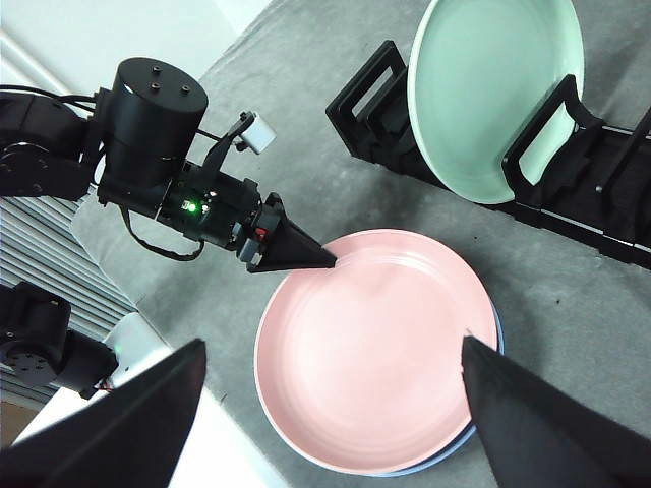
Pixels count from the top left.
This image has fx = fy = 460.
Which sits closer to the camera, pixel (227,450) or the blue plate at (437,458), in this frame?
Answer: blue plate at (437,458)
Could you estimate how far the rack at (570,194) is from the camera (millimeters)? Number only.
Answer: 410
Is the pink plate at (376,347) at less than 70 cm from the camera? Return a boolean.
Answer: True
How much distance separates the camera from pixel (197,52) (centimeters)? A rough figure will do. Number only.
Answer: 158
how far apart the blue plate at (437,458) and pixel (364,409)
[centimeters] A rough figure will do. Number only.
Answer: 7
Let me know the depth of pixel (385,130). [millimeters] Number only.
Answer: 516
